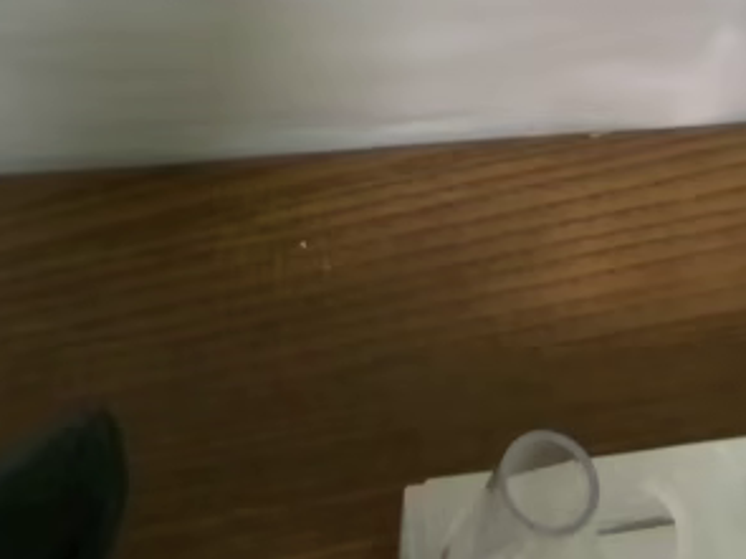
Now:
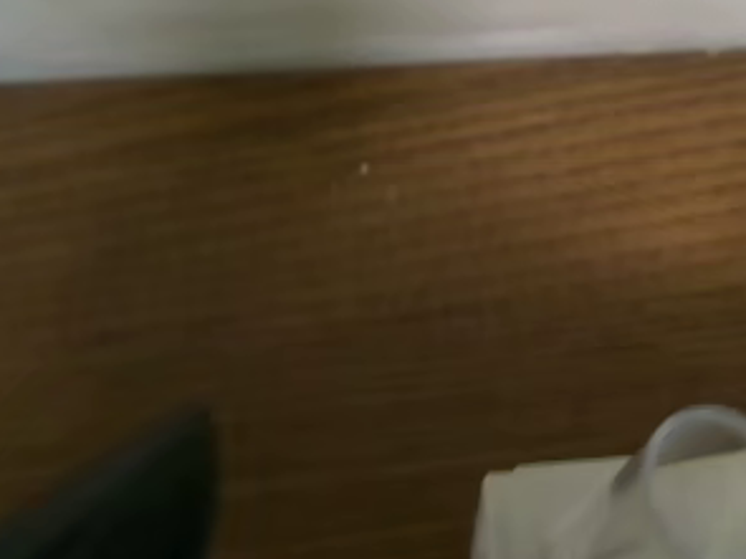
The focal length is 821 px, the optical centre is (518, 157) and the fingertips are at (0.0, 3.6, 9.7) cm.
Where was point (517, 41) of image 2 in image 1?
[430, 129]
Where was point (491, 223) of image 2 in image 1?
[412, 288]
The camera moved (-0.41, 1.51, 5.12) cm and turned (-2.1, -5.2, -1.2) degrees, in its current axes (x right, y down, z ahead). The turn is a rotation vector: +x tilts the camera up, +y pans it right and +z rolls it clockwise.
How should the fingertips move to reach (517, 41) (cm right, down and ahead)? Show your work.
Same point in image 1: (430, 129)
Lens distortion: small
Without the rotation = (430, 129) rotated by (2.1, 5.2, 1.2) degrees = (506, 98)
Shift in y = 98 - 41 = 57 px
Pixels from centre = 98 - 157 = -59 px
Depth = (focal length * move down - pixels from centre * move ahead) / shift = (821 * 1.51 - (-59) * 5.12) / 57 = (1239.71 - (-302.08)) / 57 = 1541.79 / 57 = 27.0 cm
Right of the camera = (x - centre x) * depth / focal length = (517 - 518) * 27.0 / 821 = 0.0 cm
Down from the camera = (y - centre y) * depth / focal length = (41 - 157) * 27.0 / 821 = -3.8 cm
Offset = (right, down, depth) - fingertips = (0.0, -3.8, 27.0) - (0.0, 3.6, 9.7) = (0.0, -7.4, 17.3) cm
If I closed now, would that point be between the fingertips? no
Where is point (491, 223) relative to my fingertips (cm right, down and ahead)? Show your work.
Same point in image 1: (412, 288)
Lens distortion: small
Without the rotation = (412, 288) rotated by (2.1, 5.2, 1.2) degrees = (485, 255)
Shift in y = 255 - 223 = 32 px
Pixels from centre = 255 - 157 = 98 px
Depth = (focal length * move down - pixels from centre * move ahead) / shift = (821 * 1.51 - 98 * 5.12) / 32 = (1239.71 - 501.76) / 32 = 737.95 / 32 = 23.1 cm
Right of the camera = (x - centre x) * depth / focal length = (491 - 518) * 23.1 / 821 = -0.8 cm
Down from the camera = (y - centre y) * depth / focal length = (223 - 157) * 23.1 / 821 = 1.9 cm
Offset = (right, down, depth) - fingertips = (-0.8, 1.9, 23.1) - (0.0, 3.6, 9.7) = (-0.8, -1.7, 13.4) cm
If I closed now, would that point be between the fingertips? no
